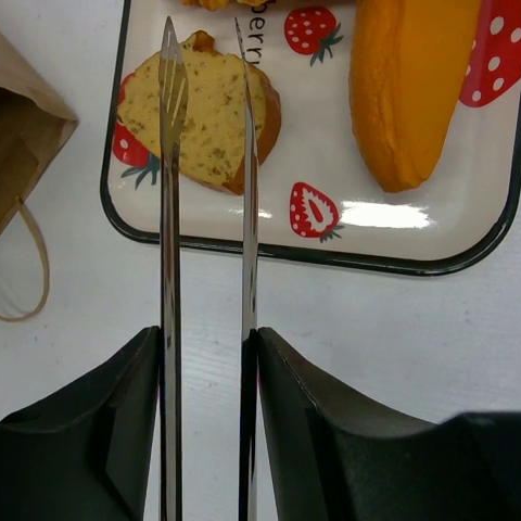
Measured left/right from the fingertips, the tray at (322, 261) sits 0.069m right.
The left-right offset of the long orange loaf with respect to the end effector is 0.099m right.
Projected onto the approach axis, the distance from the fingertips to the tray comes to 0.089m.
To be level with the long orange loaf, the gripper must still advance 0.119m.
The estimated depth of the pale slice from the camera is 0.278m.
